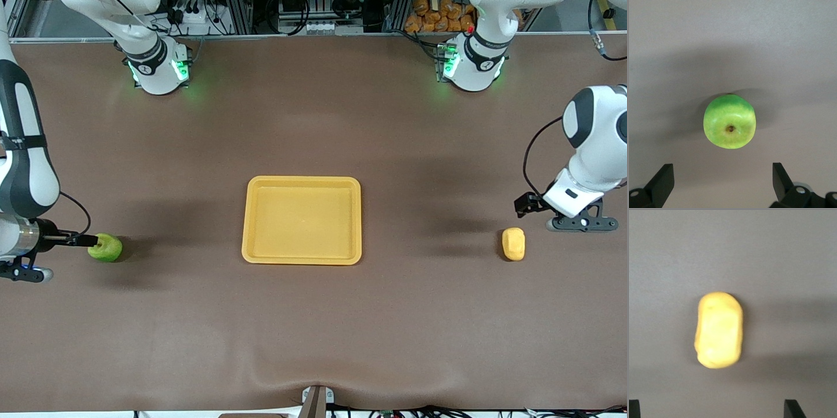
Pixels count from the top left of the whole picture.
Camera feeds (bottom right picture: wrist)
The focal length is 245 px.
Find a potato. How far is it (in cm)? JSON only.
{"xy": [719, 329], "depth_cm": 27.6}
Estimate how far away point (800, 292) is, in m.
0.31
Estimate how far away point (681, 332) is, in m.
0.33
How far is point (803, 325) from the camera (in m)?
0.32
